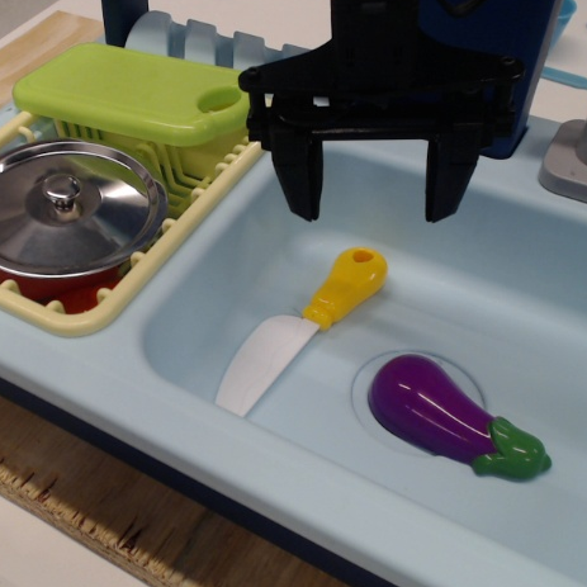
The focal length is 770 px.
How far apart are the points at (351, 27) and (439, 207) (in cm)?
9.0
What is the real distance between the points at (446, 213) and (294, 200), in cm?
6.2
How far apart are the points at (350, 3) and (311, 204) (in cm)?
9.2
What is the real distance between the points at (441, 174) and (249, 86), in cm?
8.1
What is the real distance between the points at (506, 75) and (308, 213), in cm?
9.5
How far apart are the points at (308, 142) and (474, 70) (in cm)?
6.5
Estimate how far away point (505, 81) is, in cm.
27.0
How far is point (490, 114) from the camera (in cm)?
28.5
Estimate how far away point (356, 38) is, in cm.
26.0
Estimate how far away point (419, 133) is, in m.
0.295
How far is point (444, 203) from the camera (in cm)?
31.0
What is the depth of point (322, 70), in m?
0.288
